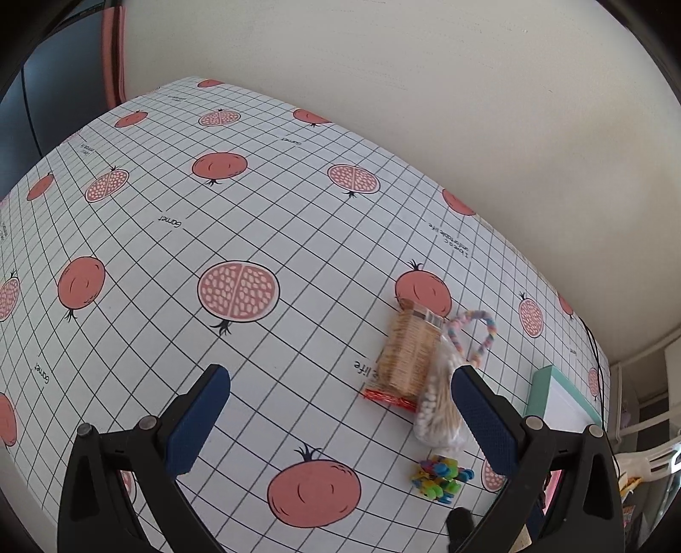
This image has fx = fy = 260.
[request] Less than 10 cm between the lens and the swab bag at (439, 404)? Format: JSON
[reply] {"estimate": false}
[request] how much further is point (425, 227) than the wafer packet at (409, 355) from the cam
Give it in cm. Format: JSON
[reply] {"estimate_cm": 11.9}
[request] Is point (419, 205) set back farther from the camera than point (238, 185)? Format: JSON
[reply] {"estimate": true}
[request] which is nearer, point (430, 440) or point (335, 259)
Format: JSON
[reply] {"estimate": "point (430, 440)"}
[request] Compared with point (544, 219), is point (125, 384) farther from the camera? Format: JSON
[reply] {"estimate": false}
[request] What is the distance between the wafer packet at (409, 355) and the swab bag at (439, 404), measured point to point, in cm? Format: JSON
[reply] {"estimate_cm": 4.8}
